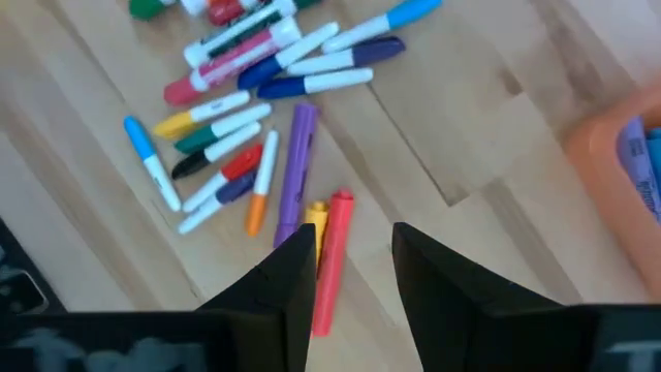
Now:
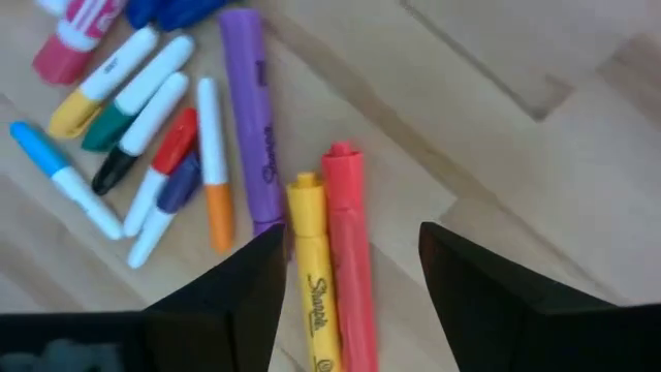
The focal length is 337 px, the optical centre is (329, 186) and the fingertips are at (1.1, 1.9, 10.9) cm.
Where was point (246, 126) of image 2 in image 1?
[293, 167]
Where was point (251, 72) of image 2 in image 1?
[306, 139]
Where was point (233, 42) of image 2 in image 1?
[300, 121]
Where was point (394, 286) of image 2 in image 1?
[351, 281]
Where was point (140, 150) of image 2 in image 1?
[216, 159]
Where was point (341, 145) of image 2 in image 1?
[343, 192]
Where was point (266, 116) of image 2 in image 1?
[306, 164]
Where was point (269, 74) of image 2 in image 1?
[313, 141]
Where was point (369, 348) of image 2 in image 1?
[327, 312]
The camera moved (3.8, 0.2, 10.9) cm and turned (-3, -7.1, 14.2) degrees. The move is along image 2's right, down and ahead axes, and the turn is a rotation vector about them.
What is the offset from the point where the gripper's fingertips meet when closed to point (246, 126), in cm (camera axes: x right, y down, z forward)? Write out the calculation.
In image 1: (293, 167)
Lens distortion: small
Without the rotation = (293, 167) rotated by (3, 7.1, -14.2) degrees = (329, 154)
Disparity in x = 329 - 246 = 83 px
Pixels from centre = 329 - 329 = 0 px
Depth = (focal length * move right - pixels from centre * move ahead) / disparity = (337 * 3.8 - 0 * 10.9) / 83 = (1280.6 - 0) / 83 = 1280.6 / 83 = 15.4 cm
Right of the camera = (x - centre x) * depth / focal length = (246 - 329) * 15.4 / 337 = -3.8 cm
Down from the camera = (y - centre y) * depth / focal length = (126 - 186) * 15.4 / 337 = -2.7 cm
Offset = (right, down, depth) - fingertips = (-3.8, -2.7, 15.4) - (1.1, 1.9, 10.9) = (-4.9, -4.6, 4.5) cm
If I closed now, would that point be between the fingertips? no
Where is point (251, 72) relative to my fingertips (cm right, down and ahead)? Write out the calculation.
In image 1: (306, 139)
Lens distortion: small
Without the rotation = (306, 139) rotated by (3, 7.1, -14.2) degrees = (334, 123)
Disparity in x = 334 - 251 = 83 px
Pixels from centre = 334 - 329 = 5 px
Depth = (focal length * move right - pixels from centre * move ahead) / disparity = (337 * 3.8 - 5 * 10.9) / 83 = (1280.6 - 54.5) / 83 = 1226.1 / 83 = 14.8 cm
Right of the camera = (x - centre x) * depth / focal length = (251 - 329) * 14.8 / 337 = -3.4 cm
Down from the camera = (y - centre y) * depth / focal length = (72 - 186) * 14.8 / 337 = -5.0 cm
Offset = (right, down, depth) - fingertips = (-3.4, -5.0, 14.8) - (1.1, 1.9, 10.9) = (-4.5, -6.9, 3.9) cm
If I closed now, would that point be between the fingertips? no
